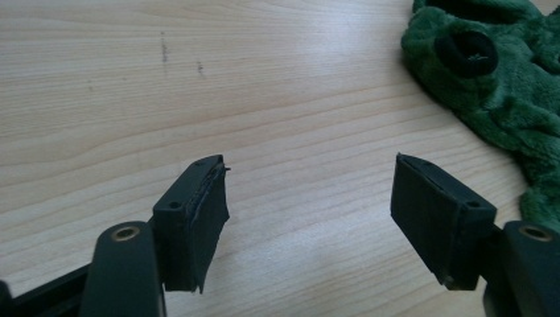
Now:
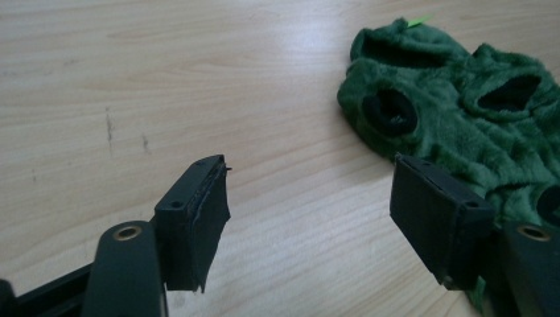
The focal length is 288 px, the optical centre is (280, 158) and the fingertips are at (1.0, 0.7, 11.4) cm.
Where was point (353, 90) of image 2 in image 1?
[419, 35]
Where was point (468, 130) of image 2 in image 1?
[549, 81]
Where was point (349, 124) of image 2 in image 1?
[410, 74]
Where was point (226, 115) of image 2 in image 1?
[282, 51]
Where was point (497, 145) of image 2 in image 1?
out of view
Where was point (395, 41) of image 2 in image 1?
out of view
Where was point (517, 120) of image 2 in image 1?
out of view
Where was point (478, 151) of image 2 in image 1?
[558, 105]
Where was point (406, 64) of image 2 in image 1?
[474, 18]
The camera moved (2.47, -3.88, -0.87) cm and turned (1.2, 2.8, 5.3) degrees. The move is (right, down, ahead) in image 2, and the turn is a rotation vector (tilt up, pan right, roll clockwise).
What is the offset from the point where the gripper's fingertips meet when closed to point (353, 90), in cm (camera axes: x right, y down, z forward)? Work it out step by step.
Match in image 1: (419, 35)
Lens distortion: small
With the camera's turn undone = (419, 35) rotated by (-1.2, -2.8, -5.3) degrees = (390, 33)
Parallax in y = 33 - 90 = -57 px
Pixels from centre = 33 - 158 = -125 px
Depth = (focal length · move down - pixels from centre · move ahead) / parallax = (288 · (-3.88) - (-125) · (-0.87)) / (-57) = (-1117.44 - 108.75) / (-57) = -1226.19 / (-57) = 21.5 cm
Right of the camera = (x - centre x) · depth / focal length = (353 - 280) · 21.5 / 288 = 5.4 cm
Down from the camera = (y - centre y) · depth / focal length = (90 - 158) · 21.5 / 288 = -5.1 cm
From the fingertips = (right, down, depth) - fingertips = (5.4, -5.1, 21.5) - (1.0, 0.7, 11.4) = (4.4, -5.8, 10.1) cm
If I closed now, would that point be between the fingertips? no
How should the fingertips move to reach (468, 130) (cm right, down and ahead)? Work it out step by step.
Match in image 1: (549, 81)
Lens distortion: small
With the camera's turn undone = (549, 81) rotated by (-1.2, -2.8, -5.3) degrees = (515, 68)
Parallax in y = 68 - 130 = -62 px
Pixels from centre = 68 - 158 = -90 px
Depth = (focal length · move down - pixels from centre · move ahead) / parallax = (288 · (-3.88) - (-90) · (-0.87)) / (-62) = (-1117.44 - 78.3) / (-62) = -1195.74 / (-62) = 19.3 cm
Right of the camera ≈ 12.7 cm
Down from the camera ≈ -2.0 cm
From the fingertips = (right, down, depth) - fingertips = (12.7, -2.0, 19.3) - (1.0, 0.7, 11.4) = (11.7, -2.7, 7.9) cm
If I closed now, would that point be between the fingertips? no
